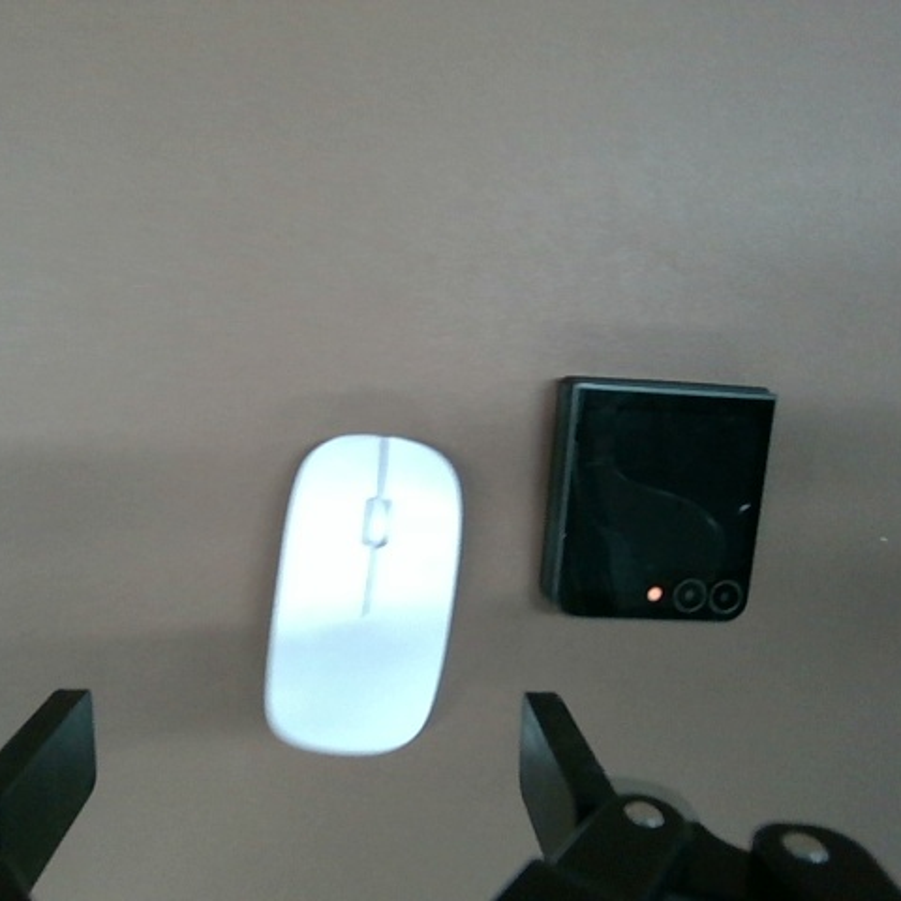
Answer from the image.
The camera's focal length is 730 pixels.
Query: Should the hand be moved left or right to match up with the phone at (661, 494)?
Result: right
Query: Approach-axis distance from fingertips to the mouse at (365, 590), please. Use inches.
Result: 2.8 inches
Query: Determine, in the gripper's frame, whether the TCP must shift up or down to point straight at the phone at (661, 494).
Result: up
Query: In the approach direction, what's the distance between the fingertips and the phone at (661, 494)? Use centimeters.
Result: 8.7 centimeters
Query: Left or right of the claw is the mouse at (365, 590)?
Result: right
